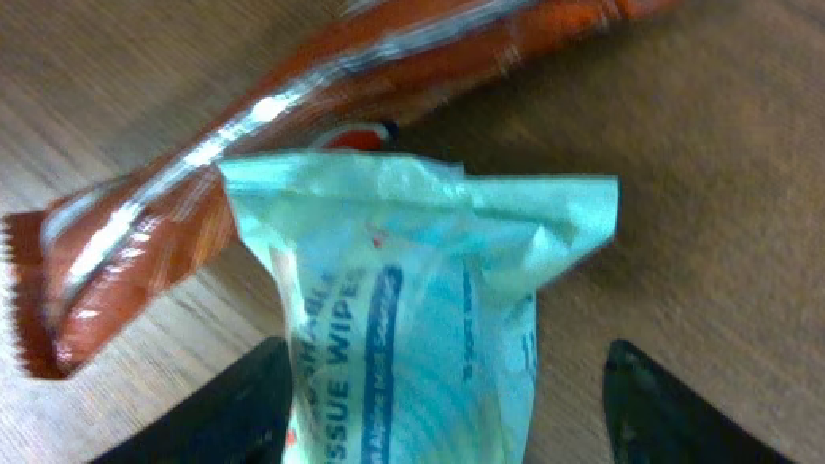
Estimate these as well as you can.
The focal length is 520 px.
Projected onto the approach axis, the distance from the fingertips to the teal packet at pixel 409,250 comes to 9 mm.
